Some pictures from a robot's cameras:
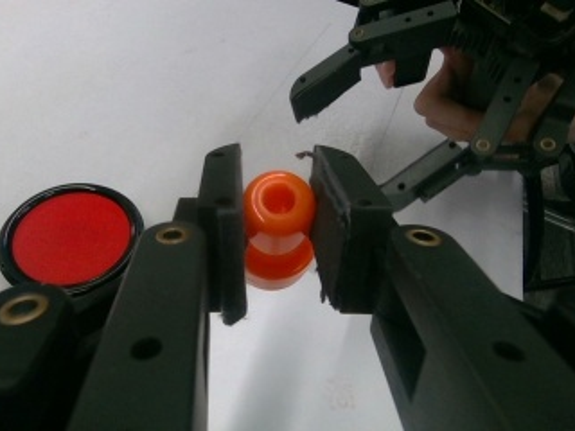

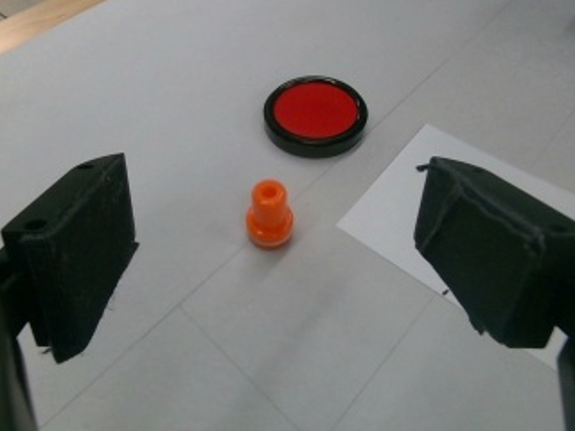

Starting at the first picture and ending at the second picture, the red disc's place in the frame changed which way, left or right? right
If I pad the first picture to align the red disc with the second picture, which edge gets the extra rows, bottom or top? bottom
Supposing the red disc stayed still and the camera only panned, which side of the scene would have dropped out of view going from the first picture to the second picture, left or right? right
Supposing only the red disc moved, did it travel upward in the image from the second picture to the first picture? no
